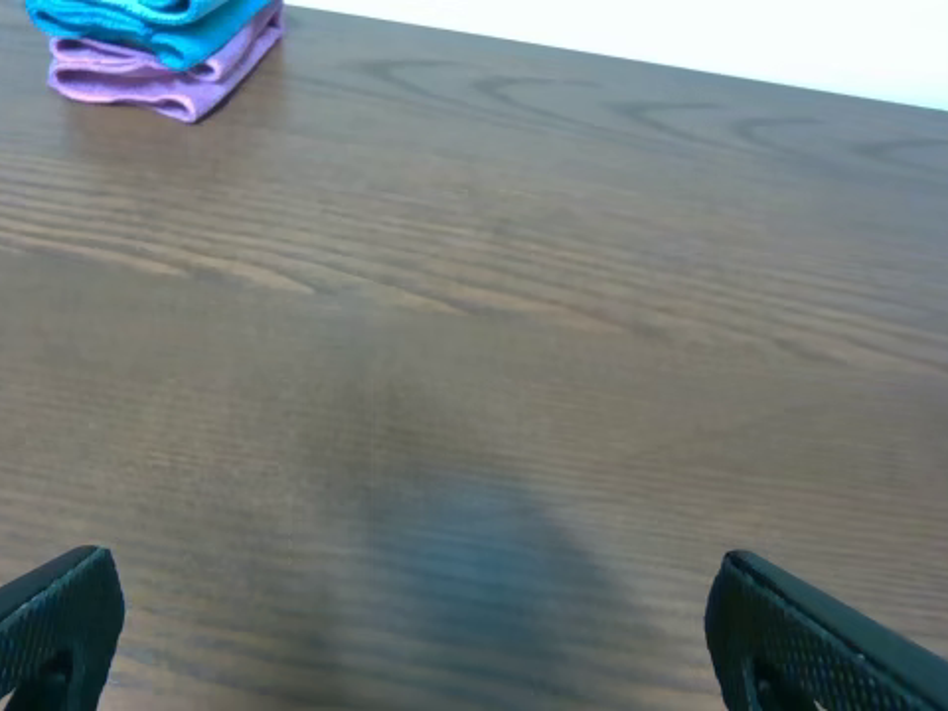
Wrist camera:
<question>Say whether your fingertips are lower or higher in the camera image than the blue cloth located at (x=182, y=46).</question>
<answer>The fingertips are lower in the camera image.</answer>
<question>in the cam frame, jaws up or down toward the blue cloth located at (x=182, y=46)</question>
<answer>That's a move up.</answer>
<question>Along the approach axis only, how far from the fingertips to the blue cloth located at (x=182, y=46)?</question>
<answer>34.5 cm ahead.</answer>
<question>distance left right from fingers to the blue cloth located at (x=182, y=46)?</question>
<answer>Probably 13.3 cm to the left.</answer>
